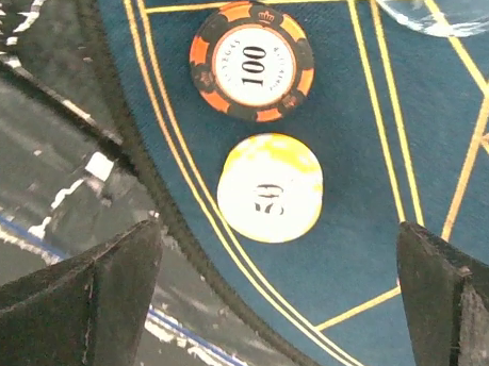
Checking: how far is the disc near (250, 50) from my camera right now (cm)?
15.3 centimetres.
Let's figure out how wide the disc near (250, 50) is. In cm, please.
4.1 centimetres.
